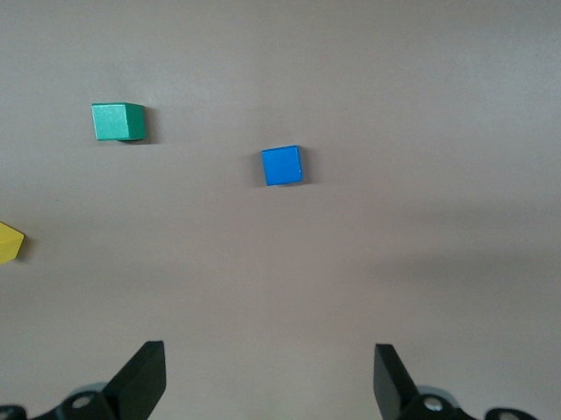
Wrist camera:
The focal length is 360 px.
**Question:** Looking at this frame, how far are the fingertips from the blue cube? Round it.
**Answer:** The blue cube is 37 cm away.

